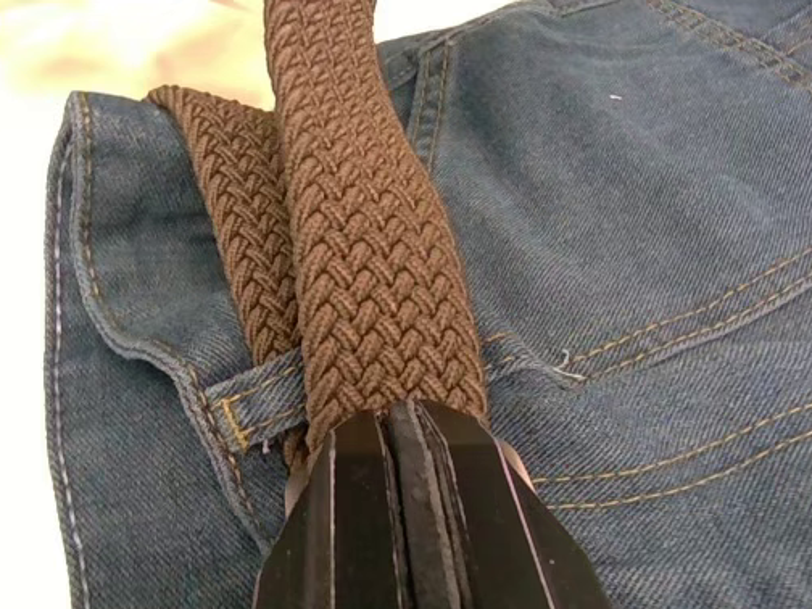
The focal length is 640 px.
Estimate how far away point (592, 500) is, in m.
0.11
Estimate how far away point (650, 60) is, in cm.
21.3
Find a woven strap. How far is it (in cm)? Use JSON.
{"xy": [342, 265], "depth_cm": 10.7}
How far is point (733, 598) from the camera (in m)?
0.10
